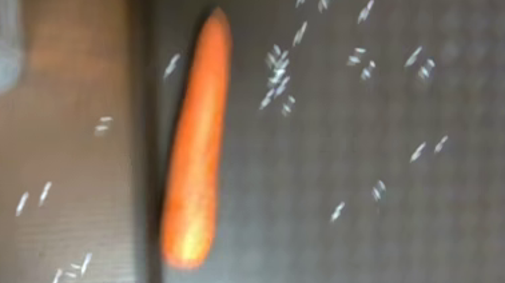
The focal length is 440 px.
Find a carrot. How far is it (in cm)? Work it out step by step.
Position in the image: (190, 210)
Endpoints: (184, 266), (207, 19)
Size in the image = sqrt((207 - 184)**2 + (266 - 19)**2) = 248 px
Real size ~ 13.9 cm
Depth = focal length * real size / size in the image = 440 * 13.9 / 248 = 24.7 cm
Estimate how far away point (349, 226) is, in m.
0.27
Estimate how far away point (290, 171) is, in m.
0.26
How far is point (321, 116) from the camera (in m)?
0.26
